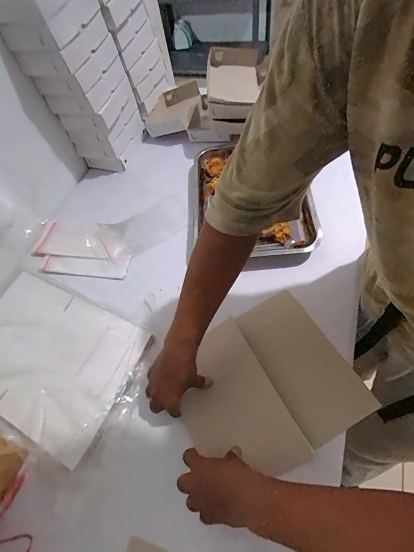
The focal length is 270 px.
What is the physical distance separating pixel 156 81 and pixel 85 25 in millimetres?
276

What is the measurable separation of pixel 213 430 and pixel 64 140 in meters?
0.744

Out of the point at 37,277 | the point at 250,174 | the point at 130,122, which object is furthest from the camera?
the point at 130,122

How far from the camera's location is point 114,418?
0.453m

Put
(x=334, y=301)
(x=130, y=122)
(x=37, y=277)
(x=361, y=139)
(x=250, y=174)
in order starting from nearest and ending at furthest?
(x=361, y=139) < (x=250, y=174) < (x=334, y=301) < (x=37, y=277) < (x=130, y=122)

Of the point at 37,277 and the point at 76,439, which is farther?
the point at 37,277

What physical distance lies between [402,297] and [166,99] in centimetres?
82.1

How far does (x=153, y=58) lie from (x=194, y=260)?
67.3 centimetres

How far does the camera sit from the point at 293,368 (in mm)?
488

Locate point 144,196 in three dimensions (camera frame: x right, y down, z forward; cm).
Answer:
(-16.5, -21.0, 72.3)

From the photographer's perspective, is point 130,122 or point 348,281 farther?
point 130,122

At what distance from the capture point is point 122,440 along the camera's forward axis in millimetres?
452

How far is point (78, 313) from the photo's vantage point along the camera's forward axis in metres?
0.558

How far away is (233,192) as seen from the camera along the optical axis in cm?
29.9

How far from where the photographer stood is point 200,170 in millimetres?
688

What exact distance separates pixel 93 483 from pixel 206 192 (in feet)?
1.968

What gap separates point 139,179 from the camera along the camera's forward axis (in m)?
0.743

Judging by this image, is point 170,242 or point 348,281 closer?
point 348,281

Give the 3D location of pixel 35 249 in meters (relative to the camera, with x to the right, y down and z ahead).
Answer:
(-0.403, -0.062, 0.644)

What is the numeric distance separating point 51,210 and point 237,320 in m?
0.544

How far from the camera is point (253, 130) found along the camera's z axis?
0.271 metres

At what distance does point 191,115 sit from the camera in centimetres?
77.7

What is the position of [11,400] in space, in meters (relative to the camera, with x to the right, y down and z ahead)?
(-0.344, 0.219, 0.481)
